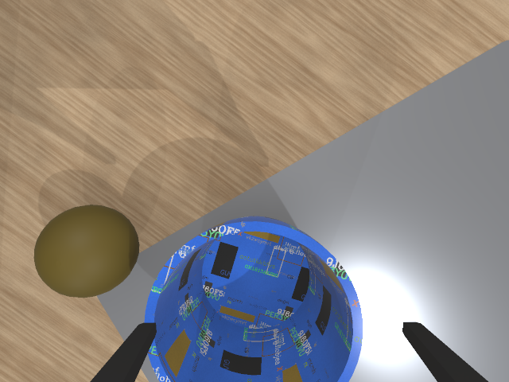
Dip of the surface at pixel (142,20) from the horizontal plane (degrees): 0
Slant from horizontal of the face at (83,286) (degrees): 39
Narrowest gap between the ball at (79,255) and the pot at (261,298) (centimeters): 3.1
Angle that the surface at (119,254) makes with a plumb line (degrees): 27
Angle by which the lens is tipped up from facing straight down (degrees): 3
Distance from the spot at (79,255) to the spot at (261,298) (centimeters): 11.9
